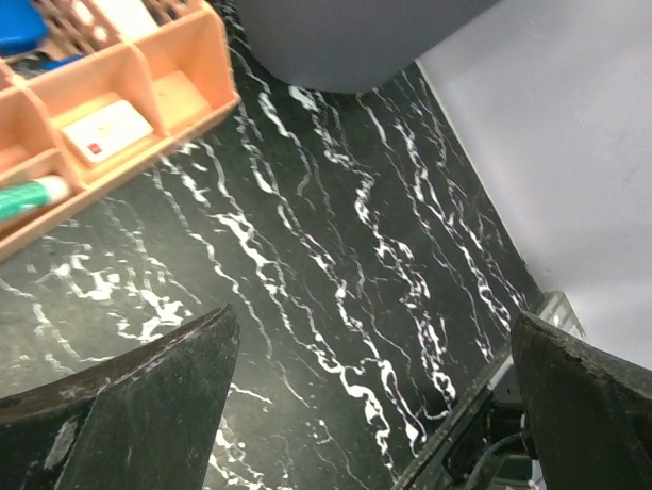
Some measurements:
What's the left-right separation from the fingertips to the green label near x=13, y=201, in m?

0.229 meters to the left

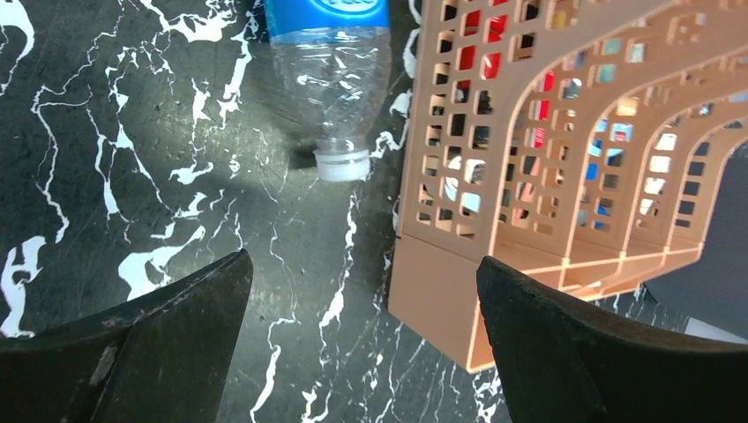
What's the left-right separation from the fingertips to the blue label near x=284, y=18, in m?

0.038 meters to the left

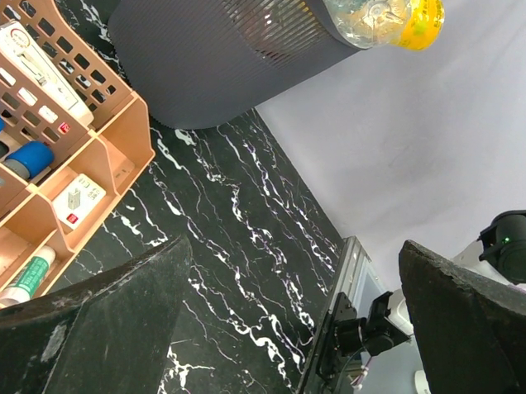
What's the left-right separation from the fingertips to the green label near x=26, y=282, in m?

0.206 meters to the left

